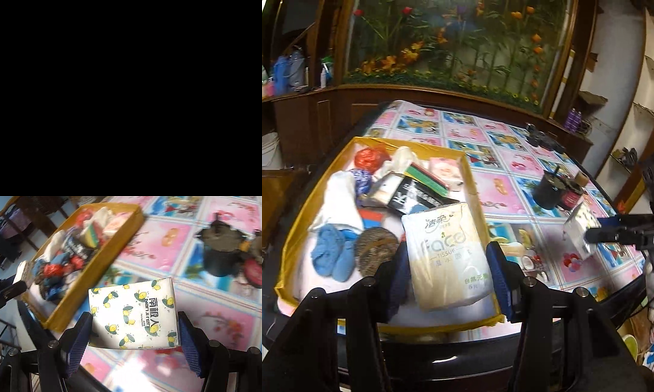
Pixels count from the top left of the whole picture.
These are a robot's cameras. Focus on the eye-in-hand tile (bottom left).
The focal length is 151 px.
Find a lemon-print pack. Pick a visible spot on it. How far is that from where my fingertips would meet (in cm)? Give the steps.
Where the fingertips would meet: at (134, 316), depth ≈ 12.9 cm
Lemon-print pack: at (133, 318), depth ≈ 10.8 cm
Forward = object depth - fingertip depth = 10.8 - 12.9 = -2.1 cm
Right of the fingertips ≈ -0.1 cm
Down from the fingertips ≈ -0.5 cm
Straight-line distance = sqrt(forward^2 + right^2 + down^2) = sqrt((-2.1)^2 + (-0.1)^2 + (-0.5)^2) = 2.2 cm
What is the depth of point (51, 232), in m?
1.018
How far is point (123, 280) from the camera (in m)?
0.266
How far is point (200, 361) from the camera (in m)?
0.064
